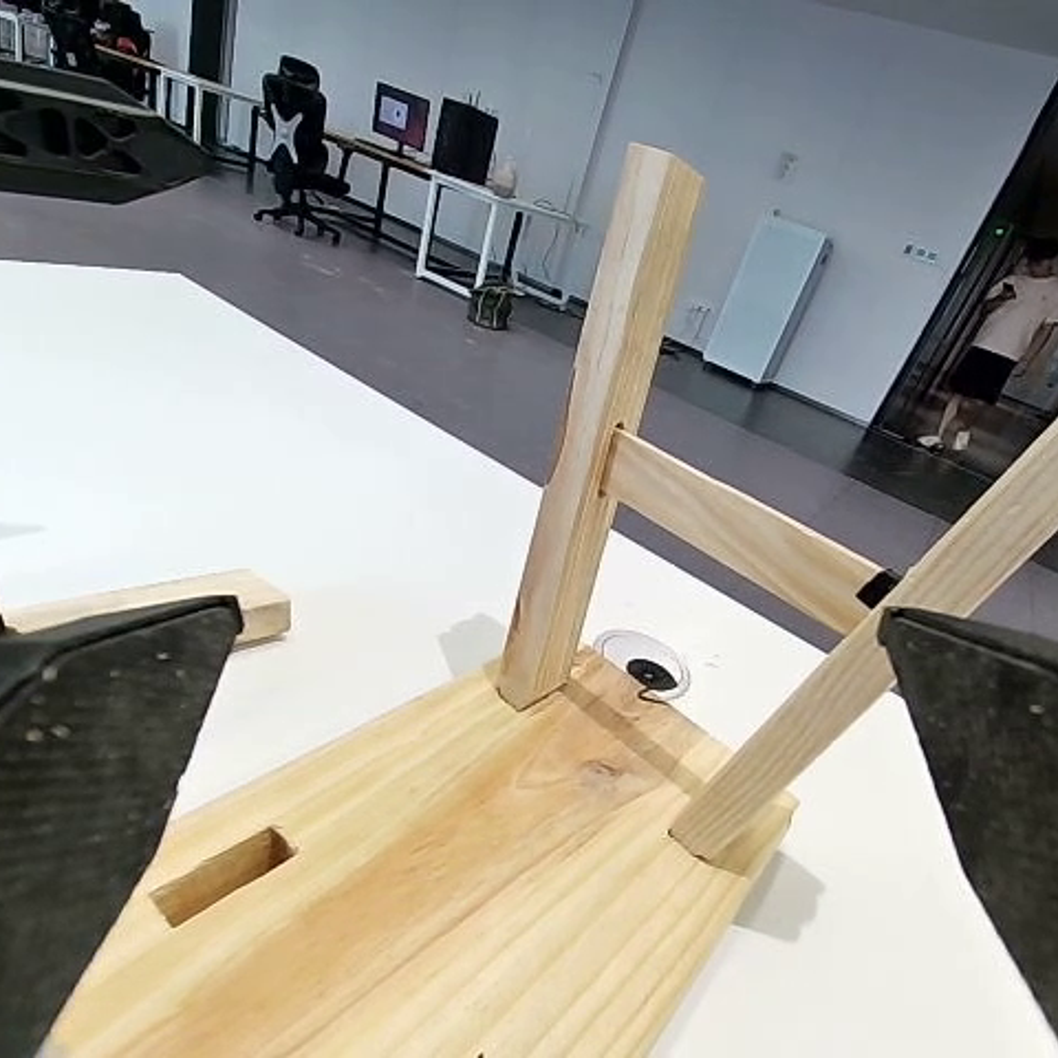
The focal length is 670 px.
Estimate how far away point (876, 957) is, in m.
0.257
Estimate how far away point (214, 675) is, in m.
0.088
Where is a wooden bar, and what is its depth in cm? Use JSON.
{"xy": [649, 232], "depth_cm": 22.3}
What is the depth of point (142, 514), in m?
0.353
